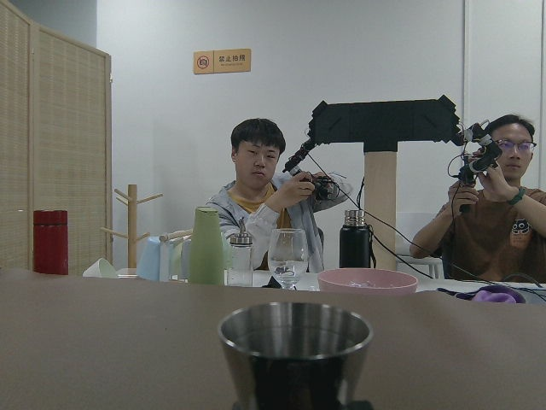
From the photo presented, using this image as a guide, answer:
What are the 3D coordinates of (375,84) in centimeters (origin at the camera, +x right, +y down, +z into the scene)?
(63.7, -76.0, 246.9)

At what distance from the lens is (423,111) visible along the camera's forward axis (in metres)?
1.160

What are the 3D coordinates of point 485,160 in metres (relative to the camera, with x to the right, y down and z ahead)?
(0.603, -0.134, 1.131)

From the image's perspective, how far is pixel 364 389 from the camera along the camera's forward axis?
1.053 feet

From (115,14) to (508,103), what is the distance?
2.637 m

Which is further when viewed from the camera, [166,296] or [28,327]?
[166,296]

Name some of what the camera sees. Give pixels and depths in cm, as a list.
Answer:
- cup (296, 346): 23.2 cm

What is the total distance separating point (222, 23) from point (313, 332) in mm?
2764

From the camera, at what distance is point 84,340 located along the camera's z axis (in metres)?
0.425

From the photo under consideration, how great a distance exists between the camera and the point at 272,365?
0.590 ft

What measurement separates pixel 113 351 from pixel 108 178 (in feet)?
5.582

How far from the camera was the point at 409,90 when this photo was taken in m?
2.431

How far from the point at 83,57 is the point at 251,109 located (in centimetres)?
109.3

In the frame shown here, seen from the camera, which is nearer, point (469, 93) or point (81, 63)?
point (81, 63)

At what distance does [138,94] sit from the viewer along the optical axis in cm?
276.0

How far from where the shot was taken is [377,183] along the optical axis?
119.6 centimetres

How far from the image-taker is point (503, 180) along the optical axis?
127.0cm

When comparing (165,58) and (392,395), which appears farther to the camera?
(165,58)
